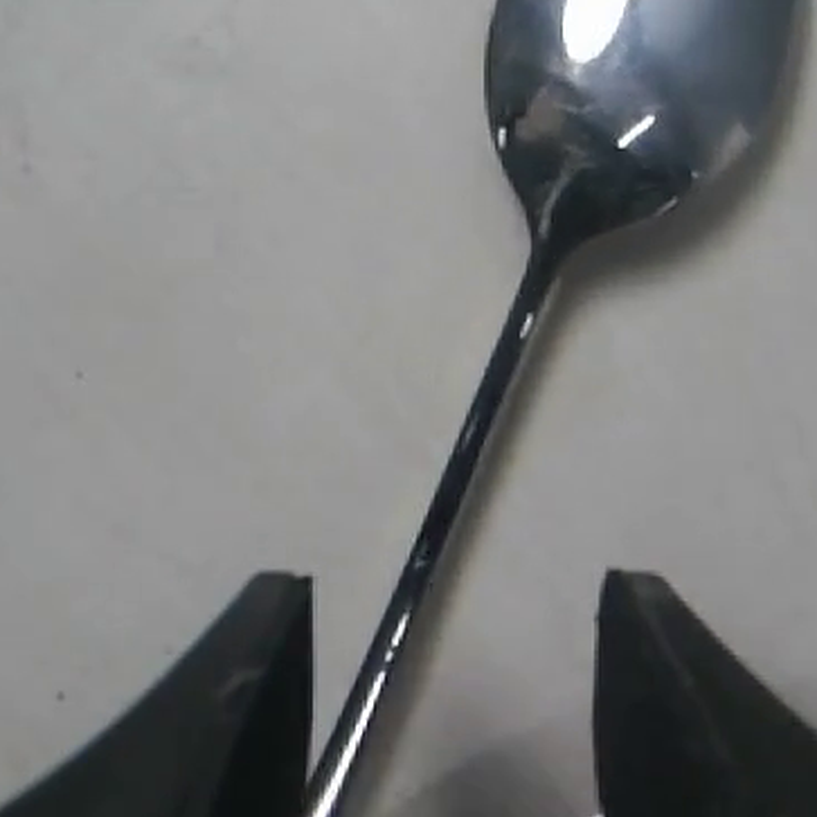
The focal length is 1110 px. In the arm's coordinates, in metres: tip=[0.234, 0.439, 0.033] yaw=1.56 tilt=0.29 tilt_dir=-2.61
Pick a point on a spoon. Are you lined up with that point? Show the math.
Spoon: at (647, 30)
Where the gripper would land: (503, 535)
Offset right in the picture ≈ 0.018 m
Offset up in the picture ≈ 0.072 m
Picture right, in the arm's axes = (cos(yaw), sin(yaw)) = (cos(1.56), sin(1.56)) = (0.011, 1.000)
Picture up, in the arm's axes = (-sin(yaw), cos(yaw)) = (-1.000, 0.011)
Move = offset right × picture right + offset up × picture up = 0.018 × (0.011, 1.000) + 0.072 × (-1.000, 0.011) = (-0.072, 0.019) m
New position = tip + move = (0.234, 0.439) + (-0.072, 0.019) = (0.162, 0.458) m
Distance to move = √((-0.072)² + 0.019²) = 0.074 m
Lined up (within 0.02 m)? 0.074 ≥ 0.02, so no
